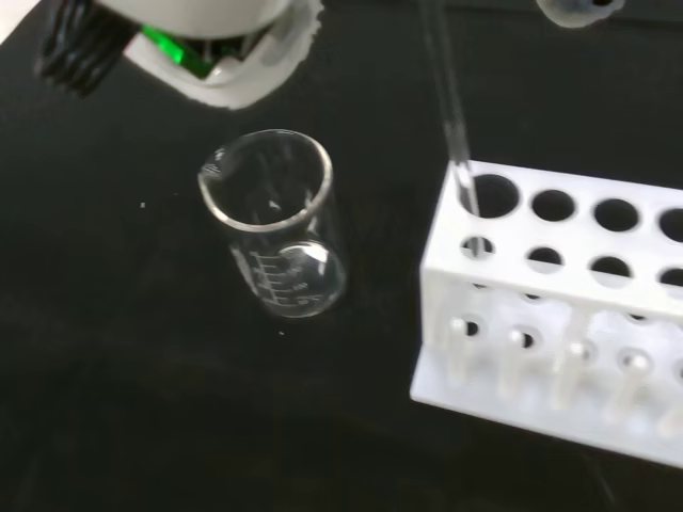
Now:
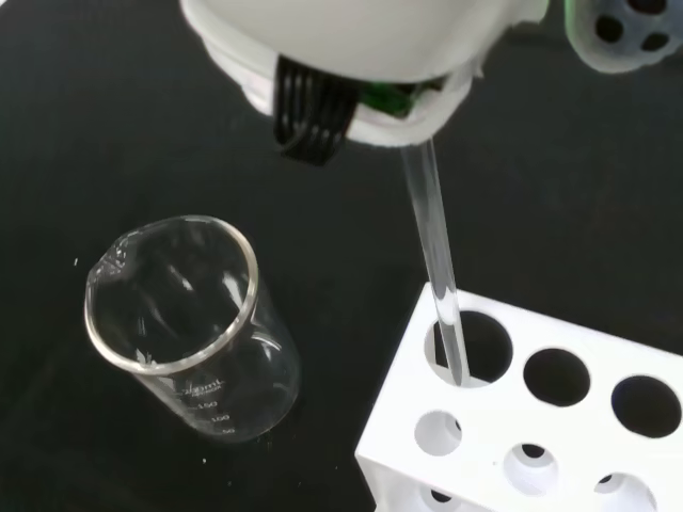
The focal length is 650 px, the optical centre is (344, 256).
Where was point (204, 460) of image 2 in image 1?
[279, 332]
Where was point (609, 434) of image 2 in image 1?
[593, 233]
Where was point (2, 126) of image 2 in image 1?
[50, 107]
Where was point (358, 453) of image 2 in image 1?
[424, 267]
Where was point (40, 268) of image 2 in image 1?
[110, 212]
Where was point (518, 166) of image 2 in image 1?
[492, 105]
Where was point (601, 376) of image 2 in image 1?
[583, 201]
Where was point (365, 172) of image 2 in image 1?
[372, 118]
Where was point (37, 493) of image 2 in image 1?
[144, 372]
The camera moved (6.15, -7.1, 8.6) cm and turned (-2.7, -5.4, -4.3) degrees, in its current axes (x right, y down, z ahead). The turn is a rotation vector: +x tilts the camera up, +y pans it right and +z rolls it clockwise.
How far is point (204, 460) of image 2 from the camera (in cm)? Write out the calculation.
In image 1: (279, 332)
Lens distortion: small
With the camera's turn undone = (279, 332) rotated by (2.7, 5.4, 4.3) degrees = (336, 298)
Shift in y = 298 - 460 = -162 px
Pixels from centre = 298 - 256 = 42 px
Depth = (focal length * move down - pixels from centre * move ahead) / shift = (650 * (-7.1) - 42 * 8.6) / (-162) = (-4615 - 361.2) / (-162) = -4976.2 / (-162) = 30.7 cm
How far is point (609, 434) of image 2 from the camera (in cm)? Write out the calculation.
In image 1: (593, 233)
Lens distortion: small
With the camera's turn undone = (593, 233) rotated by (2.7, 5.4, 4.3) degrees = (669, 223)
Shift in y = 223 - 434 = -211 px
Pixels from centre = 223 - 256 = -33 px
Depth = (focal length * move down - pixels from centre * move ahead) / shift = (650 * (-7.1) - (-33) * 8.6) / (-211) = (-4615 - (-283.8)) / (-211) = -4331.2 / (-211) = 20.5 cm
